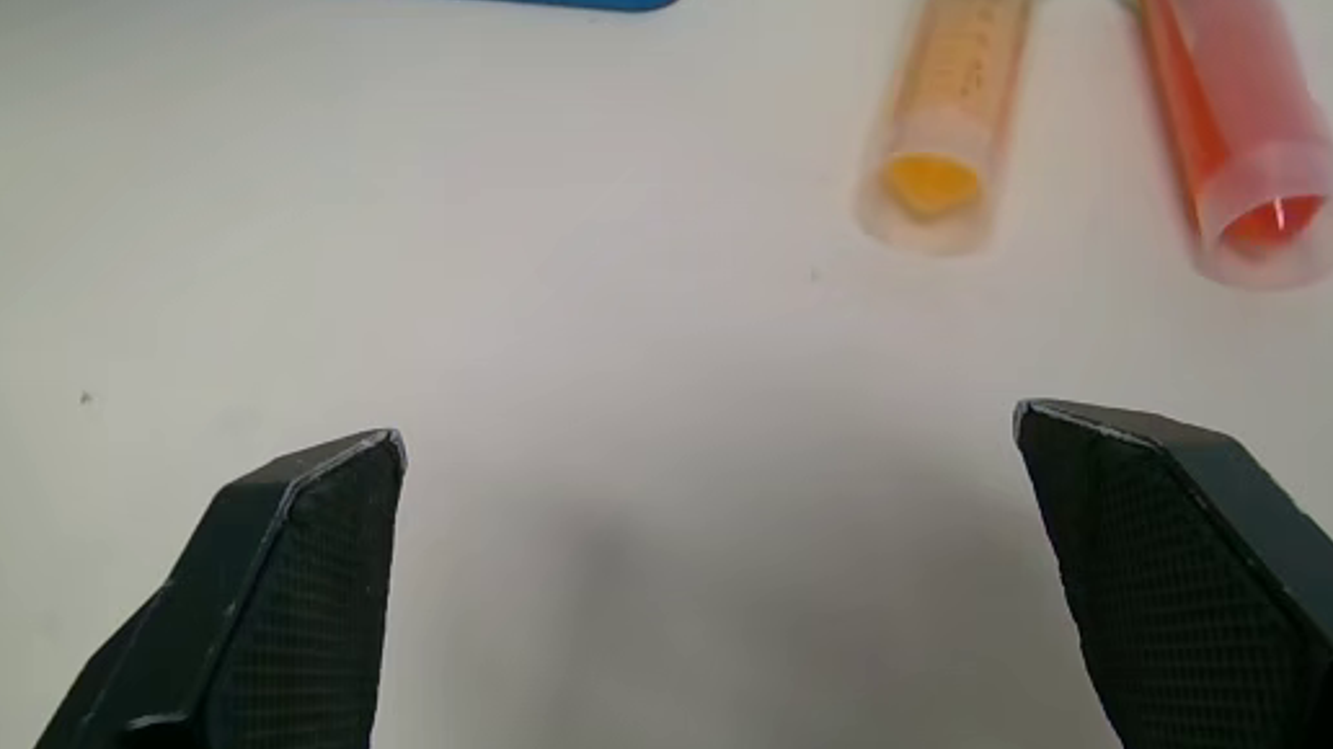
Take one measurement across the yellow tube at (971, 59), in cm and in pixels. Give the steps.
Physical span ≈ 2.5 cm
Opposite edges: (910, 44), (1020, 72)
Apparent span = √((1020 - 910)² + (72 - 44)²) = 114 px
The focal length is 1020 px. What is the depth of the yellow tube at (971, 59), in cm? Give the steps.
Distance = focal length × physical span / apparent span = 1020 × 2.5 / 114 = 22.4 cm
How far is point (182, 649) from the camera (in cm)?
6.3
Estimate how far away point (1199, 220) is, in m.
0.201
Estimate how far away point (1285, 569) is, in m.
0.065
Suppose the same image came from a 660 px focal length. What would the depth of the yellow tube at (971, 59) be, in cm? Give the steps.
Distance = focal length × physical span / apparent span = 660 × 2.5 / 114 = 14.5 cm
